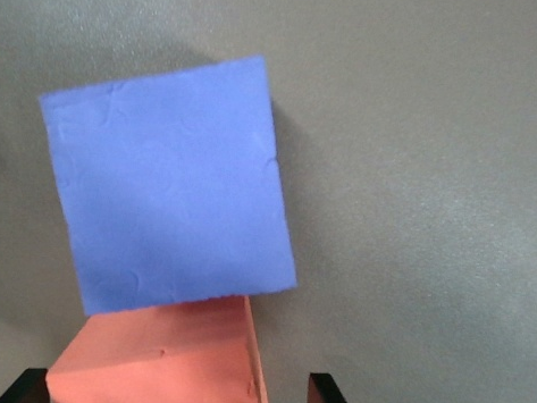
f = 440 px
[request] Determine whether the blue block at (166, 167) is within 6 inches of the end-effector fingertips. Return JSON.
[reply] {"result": true}
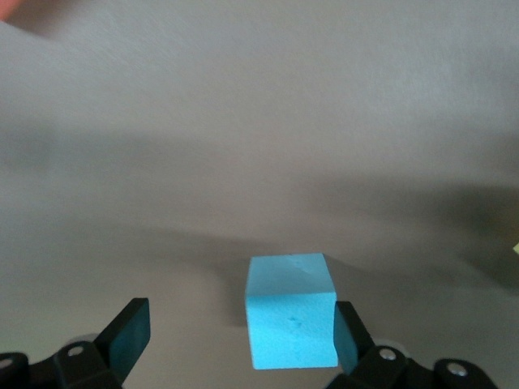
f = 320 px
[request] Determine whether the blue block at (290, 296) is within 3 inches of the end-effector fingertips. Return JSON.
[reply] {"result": true}
